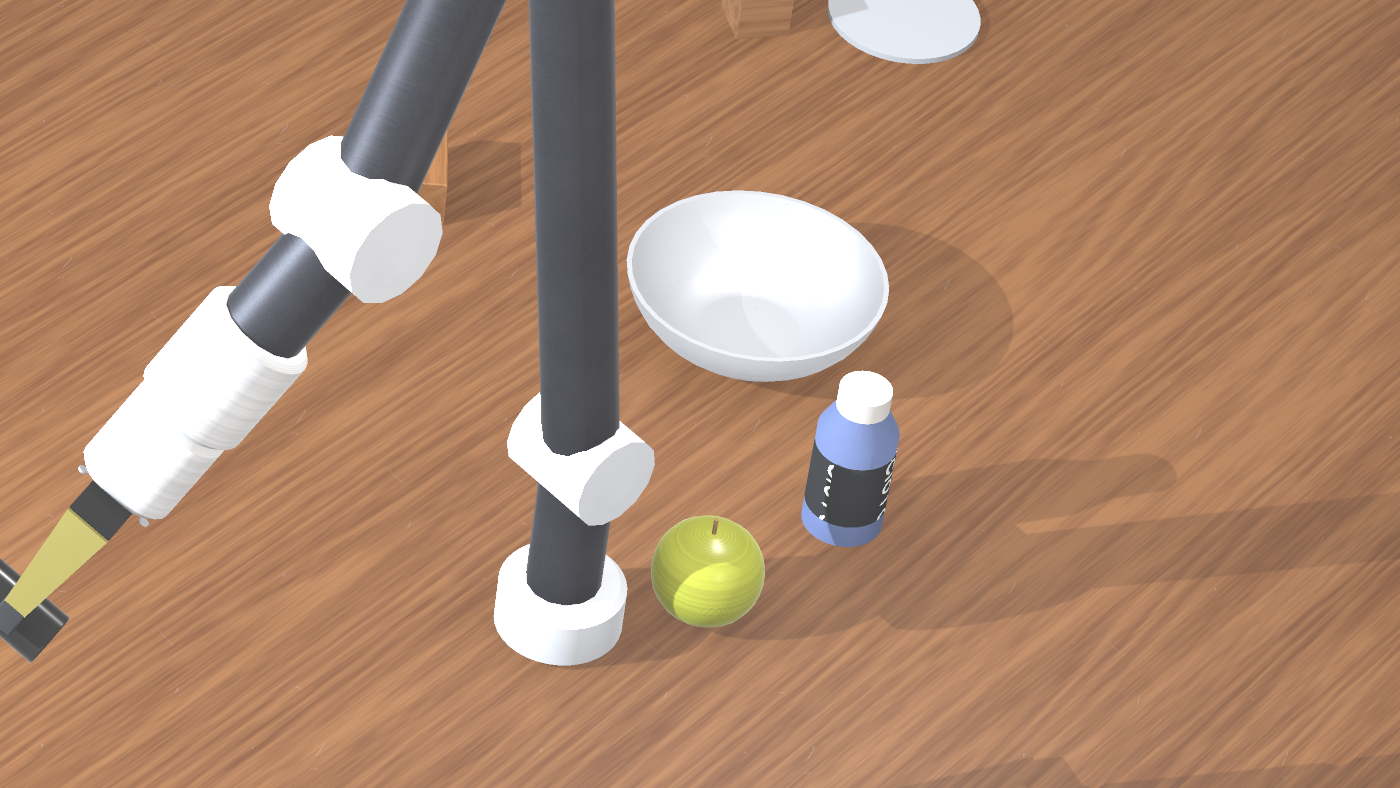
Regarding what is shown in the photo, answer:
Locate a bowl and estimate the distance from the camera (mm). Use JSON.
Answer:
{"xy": [756, 284], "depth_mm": 2790}

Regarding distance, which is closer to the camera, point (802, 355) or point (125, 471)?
point (125, 471)

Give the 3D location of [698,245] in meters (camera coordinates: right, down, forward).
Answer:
(-0.001, -0.088, 2.785)

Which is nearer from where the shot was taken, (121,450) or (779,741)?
(121,450)

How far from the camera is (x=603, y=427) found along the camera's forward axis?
7.995ft

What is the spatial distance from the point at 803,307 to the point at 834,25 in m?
0.288

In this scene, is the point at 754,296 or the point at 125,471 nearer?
the point at 125,471

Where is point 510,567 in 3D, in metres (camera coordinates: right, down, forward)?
(-0.103, 0.094, 2.538)

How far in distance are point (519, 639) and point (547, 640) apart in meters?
0.018

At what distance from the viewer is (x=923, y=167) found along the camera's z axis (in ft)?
9.522

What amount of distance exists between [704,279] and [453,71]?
693 millimetres

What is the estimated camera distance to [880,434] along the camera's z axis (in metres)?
2.589

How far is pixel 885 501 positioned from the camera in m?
2.629

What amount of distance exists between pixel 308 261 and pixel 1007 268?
2.693 ft

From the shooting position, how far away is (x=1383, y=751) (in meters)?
2.561

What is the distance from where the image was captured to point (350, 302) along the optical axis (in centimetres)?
274.1

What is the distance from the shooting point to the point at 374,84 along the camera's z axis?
6.906 feet

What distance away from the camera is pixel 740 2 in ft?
9.720
